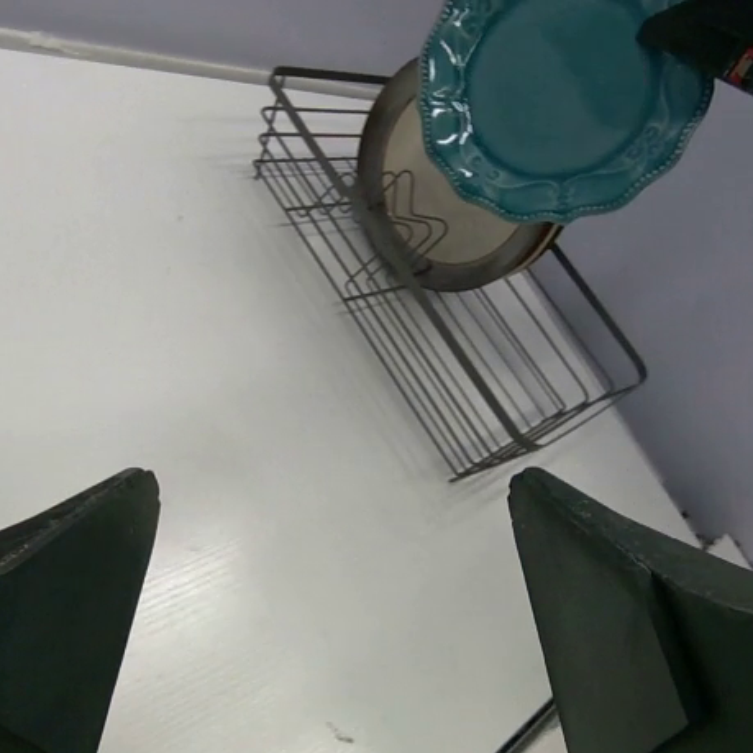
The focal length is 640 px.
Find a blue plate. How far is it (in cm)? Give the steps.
Position in the image: (553, 115)
Endpoints: (422, 111), (704, 111)
Size in pixels = 704 - 422 = 282 px
Physical size ≈ 19.2 cm
Depth = focal length × physical size / size in pixels = 640 × 19.2 / 282 = 43.6 cm
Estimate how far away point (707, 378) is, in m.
0.767
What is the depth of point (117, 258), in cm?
50.4
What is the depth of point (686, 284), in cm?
76.1
